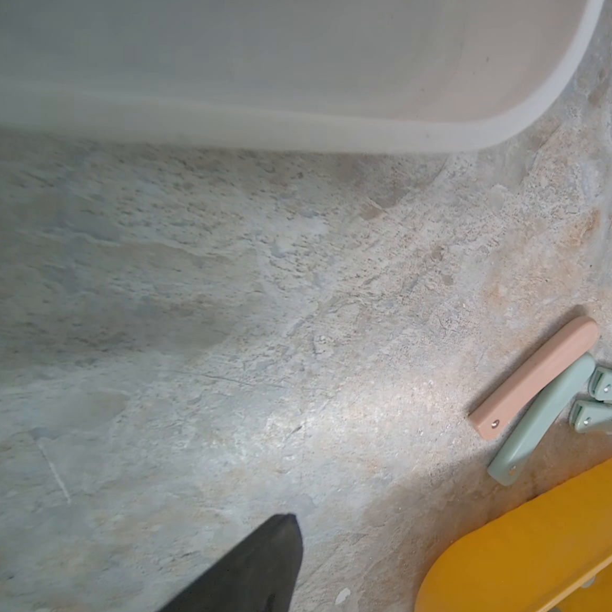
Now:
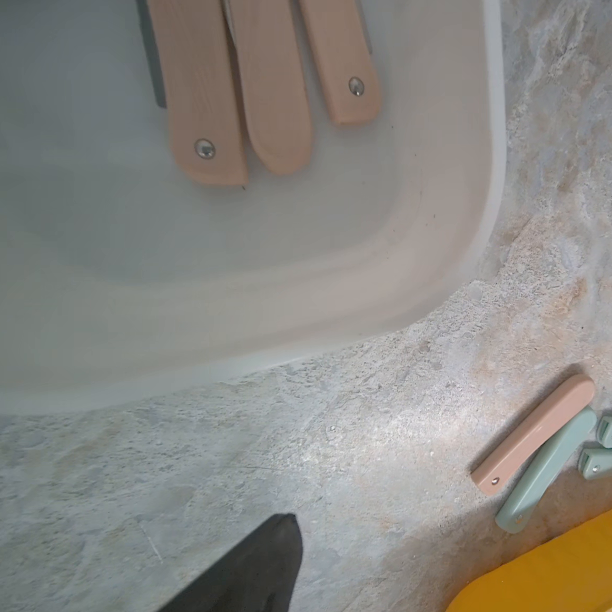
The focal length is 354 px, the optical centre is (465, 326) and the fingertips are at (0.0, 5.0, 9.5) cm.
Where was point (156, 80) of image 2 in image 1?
out of view
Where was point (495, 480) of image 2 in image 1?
[495, 423]
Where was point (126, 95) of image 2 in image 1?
out of view
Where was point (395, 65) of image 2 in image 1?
out of view
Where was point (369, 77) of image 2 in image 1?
out of view
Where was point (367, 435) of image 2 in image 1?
[363, 354]
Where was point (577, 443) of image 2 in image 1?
[571, 394]
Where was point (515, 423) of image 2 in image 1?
[518, 363]
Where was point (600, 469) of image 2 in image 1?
[590, 422]
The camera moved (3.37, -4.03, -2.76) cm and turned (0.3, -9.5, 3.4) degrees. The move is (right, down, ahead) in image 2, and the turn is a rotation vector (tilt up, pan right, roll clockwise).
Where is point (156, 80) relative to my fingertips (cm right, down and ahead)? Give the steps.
Same point in image 1: out of view, so can't triangulate
Depth by eye ≈ 11.2 cm
Right of the camera ≈ -9.8 cm
Down from the camera ≈ -7.3 cm
From the fingertips = (right, down, depth) − fingertips = (-9.8, -7.3, 11.2) − (0.0, 5.0, 9.5) = (-9.8, -12.3, 1.7) cm
Is that point where the fingertips would close? no
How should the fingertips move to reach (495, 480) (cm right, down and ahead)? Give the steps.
Same point in image 1: (495, 423)
Lens distortion: small
With the camera's turn undone = (495, 423) rotated by (-0.3, 9.5, -3.4) degrees = (562, 424)
Shift in x = 562 − 495 = 67 px
Pixels from centre = 562 − 465 = 97 px
Depth = (focal length × move right − pixels from centre × move ahead) / shift = (354 × 3.37 − 97 × (-2.76)) / 67 = (1192.98 − (-267.72)) / 67 = 1460.7 / 67 = 21.8 cm
Right of the camera ≈ 1.9 cm
Down from the camera ≈ 8.9 cm
From the fingertips = (right, down, depth) − fingertips = (1.9, 8.9, 21.8) − (0.0, 5.0, 9.5) = (1.9, 3.9, 12.3) cm
Is that point where the fingertips would close? no
